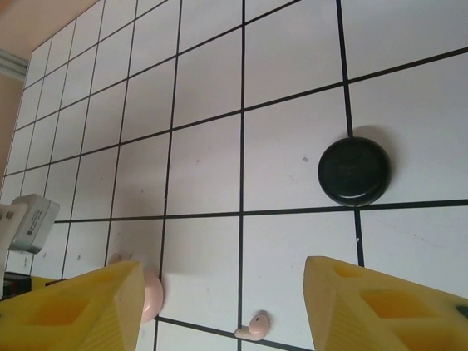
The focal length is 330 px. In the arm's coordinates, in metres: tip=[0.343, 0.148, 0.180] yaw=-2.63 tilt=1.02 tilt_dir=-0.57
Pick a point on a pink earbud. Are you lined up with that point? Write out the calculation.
Pink earbud: pixel (257, 330)
Where the gripper would land if lowered vertically: (379, 280)
Error right in the picture: about -0.093 m
Error up in the picture: about -0.034 m
Picture right, in the arm's axes = (cos(yaw), sin(yaw)) = (cos(-2.63), sin(-2.63)) = (-0.872, -0.490)
Picture up, in the arm's axes = (-sin(yaw), cos(yaw)) = (0.490, -0.872)
Move = error right * picture right + error up * picture up = -0.093 * (-0.872, -0.490) + (-0.034) * (0.490, -0.872) = (0.064, 0.075) m
New position = tip + move = (0.343, 0.148) + (0.064, 0.075) = (0.407, 0.223) m
Distance to move = sqrt(0.064^2 + 0.075^2) = 0.099 m
Lined up (within 0.02 m)? 0.099 >= 0.02, so no
